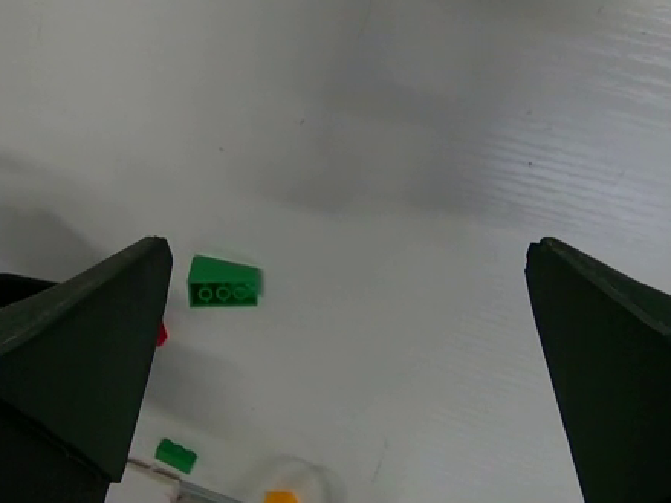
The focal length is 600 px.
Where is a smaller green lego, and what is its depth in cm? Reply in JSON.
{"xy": [179, 457], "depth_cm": 35.6}
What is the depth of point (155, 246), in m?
0.140
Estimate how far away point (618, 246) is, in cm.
23.2
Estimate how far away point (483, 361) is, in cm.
27.3
